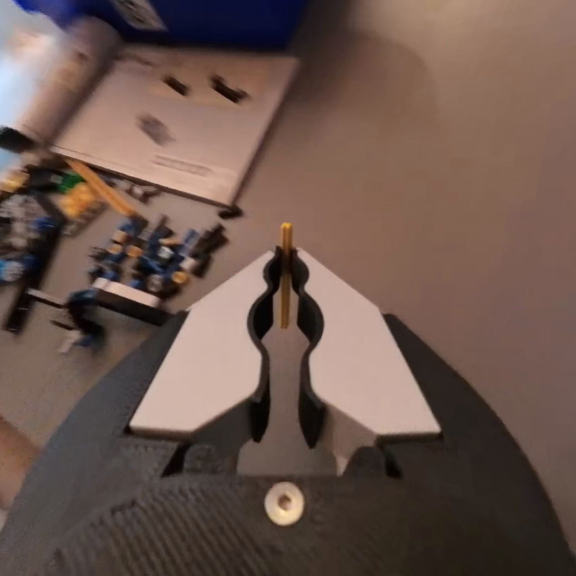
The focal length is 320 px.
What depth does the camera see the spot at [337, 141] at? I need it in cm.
Approx. 21.3cm.
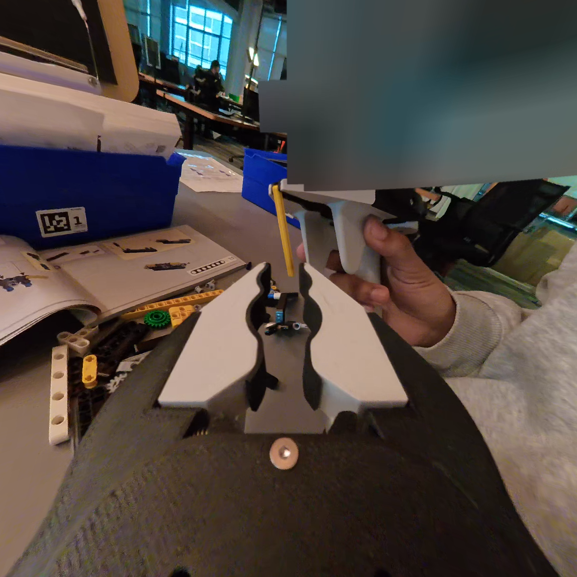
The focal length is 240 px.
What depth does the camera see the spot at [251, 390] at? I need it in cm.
Approx. 7.2cm.
